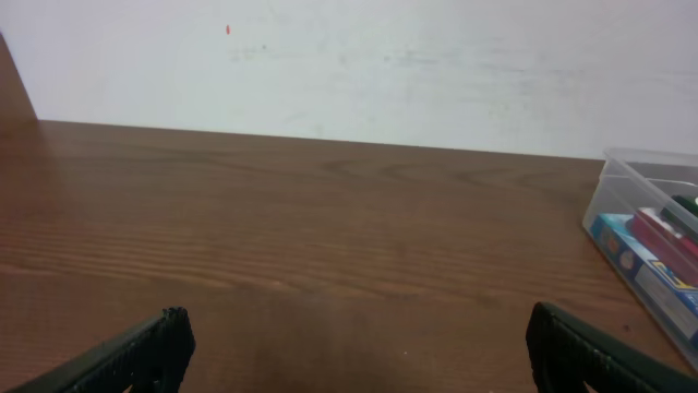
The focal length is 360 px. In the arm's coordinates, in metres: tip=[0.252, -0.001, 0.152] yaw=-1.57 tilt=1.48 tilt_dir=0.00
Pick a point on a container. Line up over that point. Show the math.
Container: pixel (640, 219)
Spot straight below the gripper: below the image
Gap right in the image ≈ 0.309 m
Gap up in the image ≈ 0.236 m
Image right, in the arm's axes = (cos(yaw), sin(yaw)) = (cos(-1.57), sin(-1.57)) = (0.001, -1.000)
Image up, in the arm's axes = (-sin(yaw), cos(yaw)) = (1.000, 0.001)
Move = gap right × image right + gap up × image up = 0.309 × (0.001, -1.000) + 0.236 × (1.000, 0.001) = (0.236, -0.309) m
Goal = tip + move = (0.252, -0.001) + (0.236, -0.309) = (0.488, -0.310) m
Length of the move = √(0.236² + (-0.309)²) = 0.389 m
Already lined up (within 0.02 m)? 0.389 ≥ 0.02, so no
